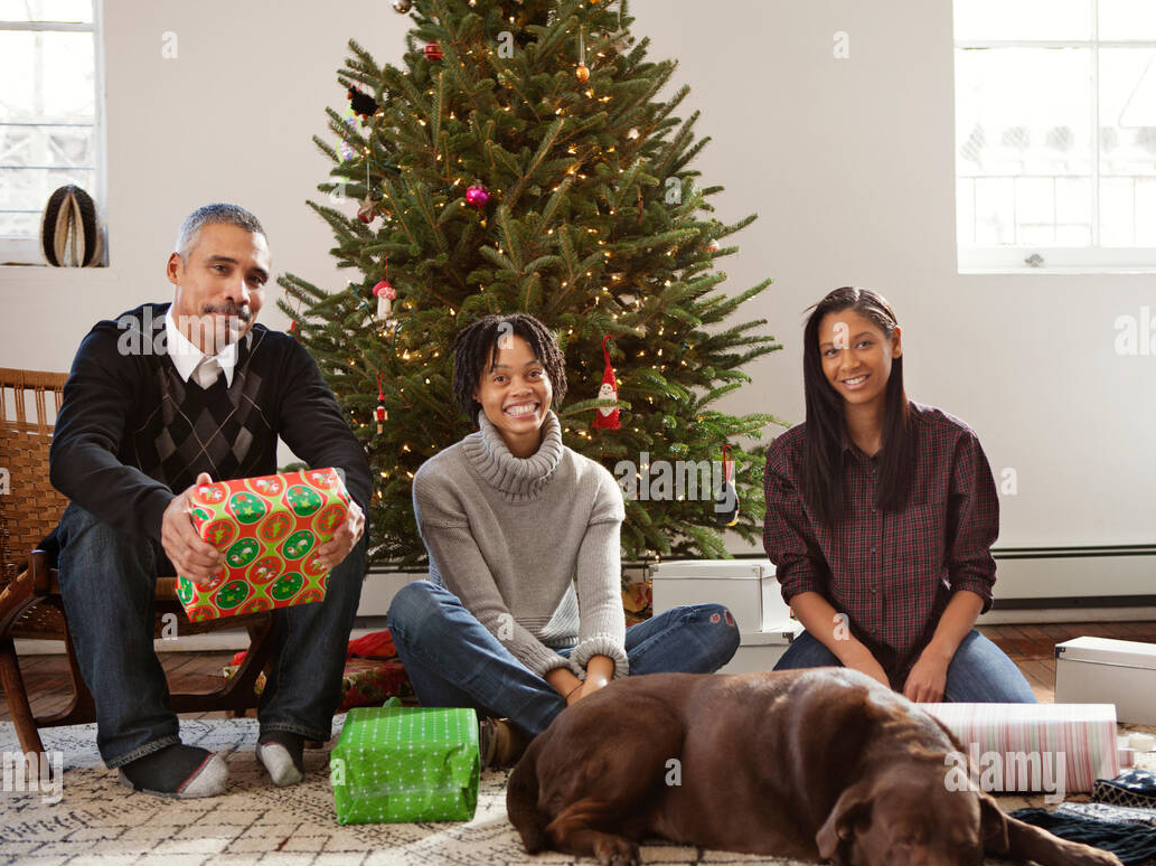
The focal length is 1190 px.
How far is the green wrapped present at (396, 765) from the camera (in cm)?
193.0
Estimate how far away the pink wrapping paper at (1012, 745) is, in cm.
204.1
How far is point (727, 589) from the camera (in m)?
2.756
